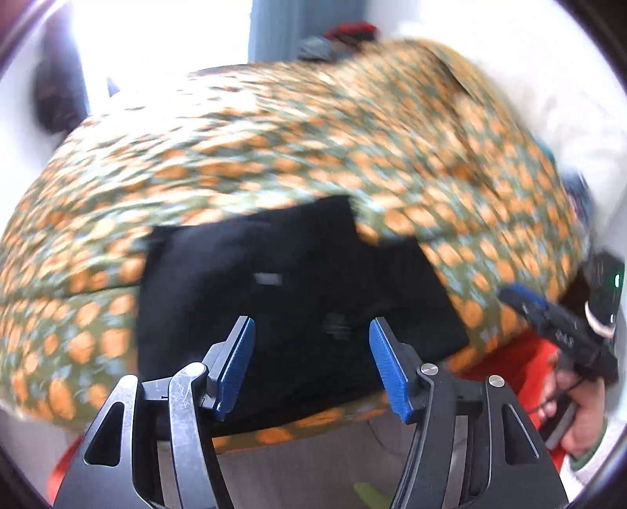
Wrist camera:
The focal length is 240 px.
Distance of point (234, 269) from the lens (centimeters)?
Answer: approximately 27.1cm
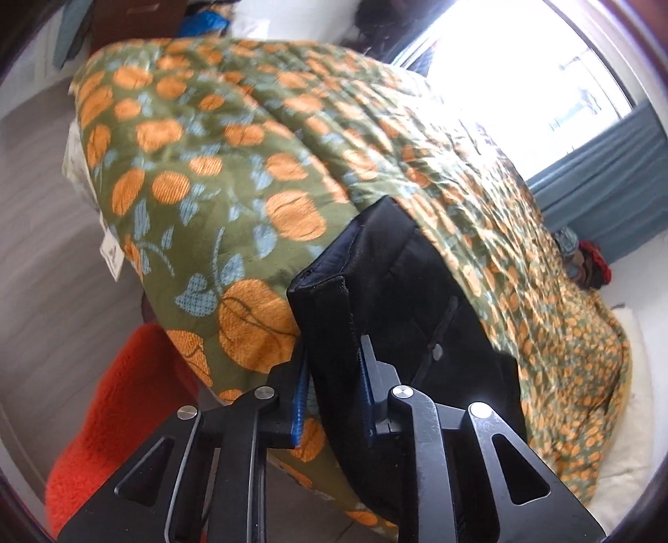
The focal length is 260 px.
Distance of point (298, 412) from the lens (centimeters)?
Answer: approximately 7.4cm
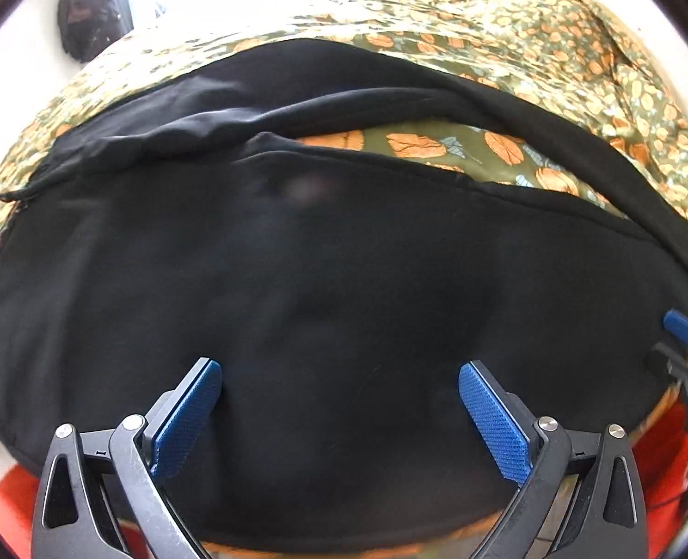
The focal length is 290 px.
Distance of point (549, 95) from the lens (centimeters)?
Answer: approximately 31.1cm
